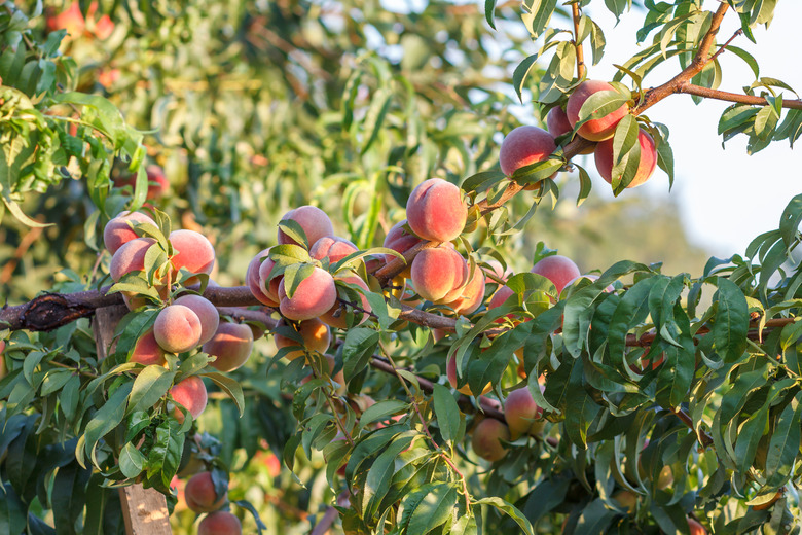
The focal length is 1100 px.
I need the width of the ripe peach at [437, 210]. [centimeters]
About 7 centimetres
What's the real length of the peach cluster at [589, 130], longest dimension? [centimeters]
About 16 centimetres
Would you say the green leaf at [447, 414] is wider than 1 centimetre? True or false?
True
